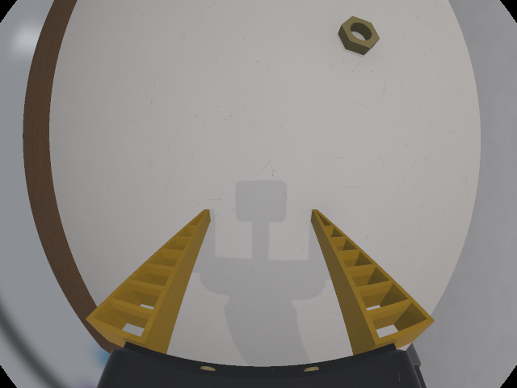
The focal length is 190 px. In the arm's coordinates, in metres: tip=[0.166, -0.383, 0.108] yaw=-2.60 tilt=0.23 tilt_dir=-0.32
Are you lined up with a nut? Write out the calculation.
Nut: pixel (360, 29)
Going straight down, the gripper lands at: (262, 210)
Error right in the image ≈ 0.093 m
Error up in the image ≈ 0.180 m
Image right, in the arm's axes = (cos(yaw), sin(yaw)) = (cos(-2.60), sin(-2.60)) = (-0.857, -0.516)
Image up, in the arm's axes = (-sin(yaw), cos(yaw)) = (0.516, -0.857)
Move = error right × image right + error up × image up = 0.093 × (-0.857, -0.516) + 0.180 × (0.516, -0.857) = (0.013, -0.202) m
New position = tip + move = (0.166, -0.383) + (0.013, -0.202) = (0.179, -0.585) m
Length of the move = √(0.013² + (-0.202)²) = 0.202 m
Lined up (within 0.02 m)? 0.202 ≥ 0.02, so no
